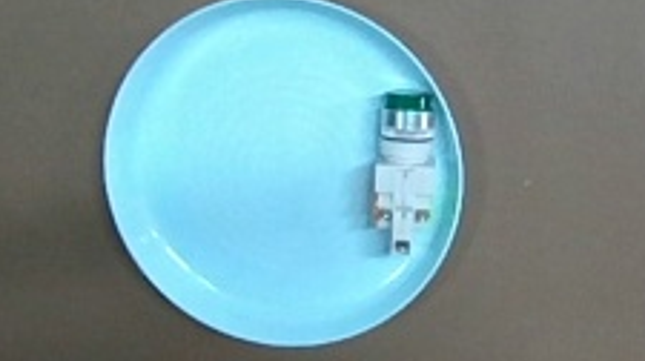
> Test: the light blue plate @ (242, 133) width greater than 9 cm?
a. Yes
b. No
a. Yes
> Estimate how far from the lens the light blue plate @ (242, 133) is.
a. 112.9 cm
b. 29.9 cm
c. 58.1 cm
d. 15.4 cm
c. 58.1 cm
